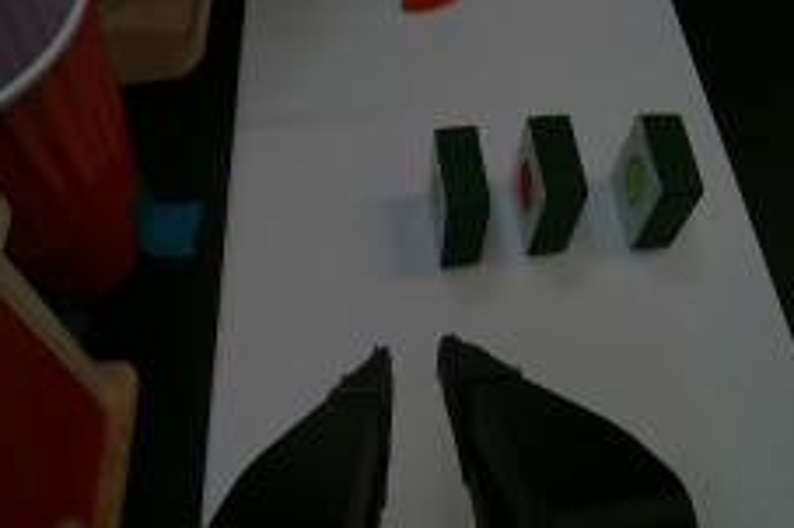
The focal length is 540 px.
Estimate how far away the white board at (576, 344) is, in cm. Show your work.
True size ≈ 24.9 cm
Edges: (218, 344), (792, 344)
Apparent size = 792 − 218 = 574 px
Distance = focal length × true size ÷ apparent size = 540 × 24.9 ÷ 574 = 23.4 cm
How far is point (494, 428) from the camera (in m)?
0.10
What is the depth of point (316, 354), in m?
0.23
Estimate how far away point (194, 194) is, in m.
0.26
